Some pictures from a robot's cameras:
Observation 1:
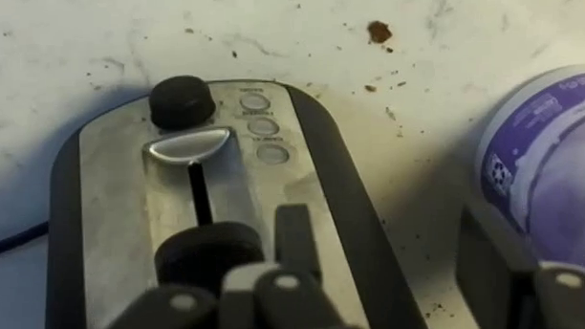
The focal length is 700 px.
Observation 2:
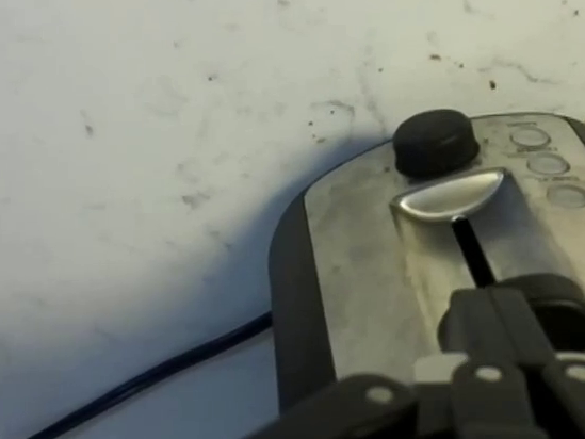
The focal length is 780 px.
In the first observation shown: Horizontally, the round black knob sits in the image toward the left.
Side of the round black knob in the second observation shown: right.
